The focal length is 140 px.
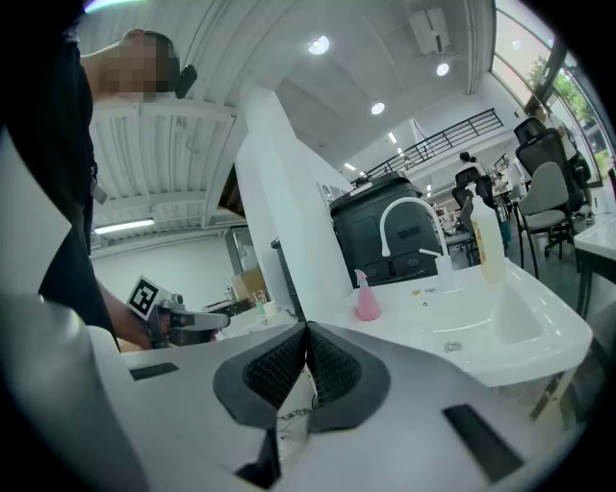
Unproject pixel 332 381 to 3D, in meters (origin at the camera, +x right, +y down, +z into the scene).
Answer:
(0.015, 0.081, 0.069)

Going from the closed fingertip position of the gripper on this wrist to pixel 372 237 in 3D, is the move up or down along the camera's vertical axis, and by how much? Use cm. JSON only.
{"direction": "up", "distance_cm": 11.1}

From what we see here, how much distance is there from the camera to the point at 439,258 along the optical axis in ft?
1.33

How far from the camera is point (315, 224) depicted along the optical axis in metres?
0.74

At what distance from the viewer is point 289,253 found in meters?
0.77

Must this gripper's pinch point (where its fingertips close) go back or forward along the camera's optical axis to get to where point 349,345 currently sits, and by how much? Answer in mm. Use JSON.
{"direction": "back", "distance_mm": 35}

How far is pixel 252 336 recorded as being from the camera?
0.08 m

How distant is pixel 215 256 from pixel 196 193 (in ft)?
5.60

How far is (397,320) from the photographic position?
17.63 inches

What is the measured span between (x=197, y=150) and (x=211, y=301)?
10.205 ft

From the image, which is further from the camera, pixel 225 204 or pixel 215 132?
pixel 225 204

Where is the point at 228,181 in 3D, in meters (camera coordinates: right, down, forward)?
(-1.307, -1.101, 2.082)

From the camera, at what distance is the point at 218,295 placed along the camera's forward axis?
10.192 feet

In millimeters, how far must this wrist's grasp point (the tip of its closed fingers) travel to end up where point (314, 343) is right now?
23

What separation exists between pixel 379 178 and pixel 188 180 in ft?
8.62

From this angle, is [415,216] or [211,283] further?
[211,283]

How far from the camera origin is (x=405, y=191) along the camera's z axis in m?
0.67

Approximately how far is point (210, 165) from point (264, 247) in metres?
1.52

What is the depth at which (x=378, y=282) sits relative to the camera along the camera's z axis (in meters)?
0.77

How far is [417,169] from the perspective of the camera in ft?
13.75

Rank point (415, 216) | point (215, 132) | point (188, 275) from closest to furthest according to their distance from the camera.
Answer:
point (415, 216), point (215, 132), point (188, 275)

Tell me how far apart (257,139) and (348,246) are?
929mm

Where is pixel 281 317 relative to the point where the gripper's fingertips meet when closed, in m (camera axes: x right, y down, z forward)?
(-0.151, 0.352, 0.689)

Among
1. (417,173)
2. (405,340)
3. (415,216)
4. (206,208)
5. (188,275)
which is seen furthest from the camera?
(417,173)

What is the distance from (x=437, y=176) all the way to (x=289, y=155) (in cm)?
599.5

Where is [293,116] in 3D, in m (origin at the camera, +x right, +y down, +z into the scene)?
(-0.400, -3.407, 2.990)

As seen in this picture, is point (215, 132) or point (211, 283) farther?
point (211, 283)
